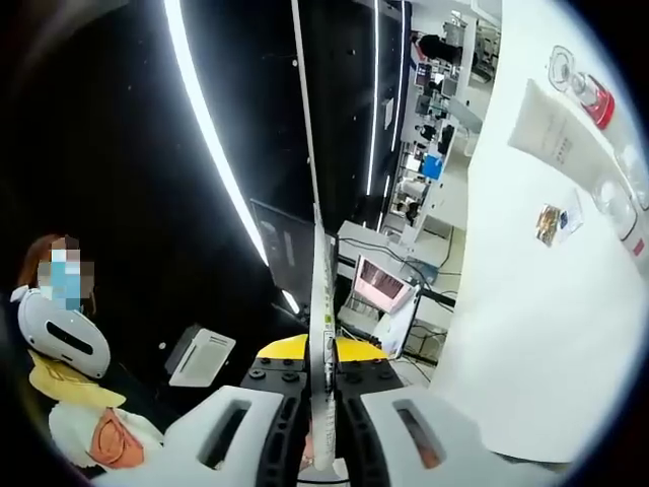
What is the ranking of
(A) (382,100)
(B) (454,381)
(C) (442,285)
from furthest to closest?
(A) (382,100) > (C) (442,285) > (B) (454,381)

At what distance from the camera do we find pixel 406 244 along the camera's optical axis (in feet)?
12.12

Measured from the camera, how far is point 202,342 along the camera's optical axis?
221.2 cm

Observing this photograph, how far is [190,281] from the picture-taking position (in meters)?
2.19

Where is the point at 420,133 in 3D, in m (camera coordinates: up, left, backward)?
(3.106, -2.754, -4.984)

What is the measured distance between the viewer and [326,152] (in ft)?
11.73

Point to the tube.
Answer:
(553,132)

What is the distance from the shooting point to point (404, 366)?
4.893 ft

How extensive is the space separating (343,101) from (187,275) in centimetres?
372.7

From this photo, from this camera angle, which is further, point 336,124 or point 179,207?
point 336,124

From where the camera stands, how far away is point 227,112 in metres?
1.78

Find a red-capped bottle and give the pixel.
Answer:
(593, 96)

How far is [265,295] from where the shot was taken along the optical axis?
11.796 feet

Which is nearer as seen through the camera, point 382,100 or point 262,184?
point 262,184

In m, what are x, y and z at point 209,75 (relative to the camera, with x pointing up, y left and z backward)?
(1.619, 1.080, -1.362)

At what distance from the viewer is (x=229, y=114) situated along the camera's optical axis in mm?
1811

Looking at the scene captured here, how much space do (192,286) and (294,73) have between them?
302.3 cm

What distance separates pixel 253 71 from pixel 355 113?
260.3 cm

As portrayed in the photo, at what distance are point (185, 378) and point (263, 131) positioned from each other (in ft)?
11.05
